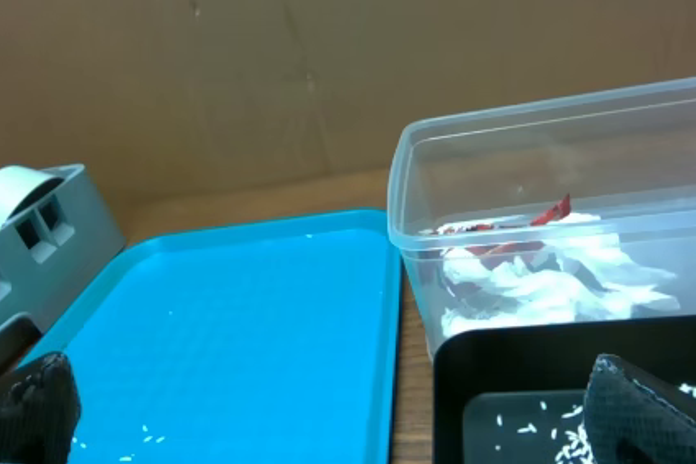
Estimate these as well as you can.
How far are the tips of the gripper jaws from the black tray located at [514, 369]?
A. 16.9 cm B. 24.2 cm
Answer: B
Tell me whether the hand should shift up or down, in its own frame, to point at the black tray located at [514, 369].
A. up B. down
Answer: B
